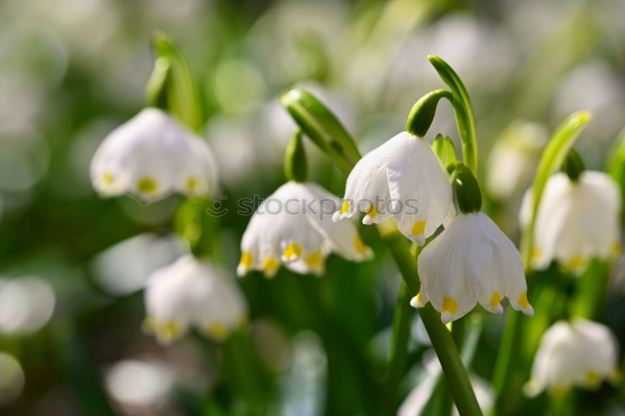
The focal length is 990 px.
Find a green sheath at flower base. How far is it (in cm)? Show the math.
Pixel: (460, 111)
Edge pixels: (440, 57), (476, 173)
Apparent span = sqrt((476 - 440)^2 + (173 - 57)^2) = 121 px
Physical span: about 2.6 cm
Distance = focal length * physical span / apparent span = 990 * 2.6 / 121 = 21.3 cm
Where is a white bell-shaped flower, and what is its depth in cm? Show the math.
Pixel: (298, 232)
Edge pixels: (242, 240), (354, 225)
Apparent span = sqrt((354 - 242)^2 + (240 - 225)^2) = 113 px
Physical span: about 2.7 cm
Distance = focal length * physical span / apparent span = 990 * 2.7 / 113 = 23.7 cm
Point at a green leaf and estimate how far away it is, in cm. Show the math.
Pixel: (551, 166)
Edge pixels: (526, 267), (575, 112)
Apparent span = sqrt((575 - 526)^2 + (267 - 112)^2) = 163 px
Physical span: about 3.9 cm
Distance = focal length * physical span / apparent span = 990 * 3.9 / 163 = 23.7 cm
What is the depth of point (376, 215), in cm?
20.1
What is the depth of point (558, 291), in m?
0.27
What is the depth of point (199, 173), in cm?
26.4
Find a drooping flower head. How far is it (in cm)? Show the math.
Pixel: (470, 262)
Edge pixels: (464, 167), (473, 307)
Apparent span = sqrt((473 - 464)^2 + (307 - 167)^2) = 140 px
Physical span: about 2.9 cm
Distance = focal length * physical span / apparent span = 990 * 2.9 / 140 = 20.5 cm
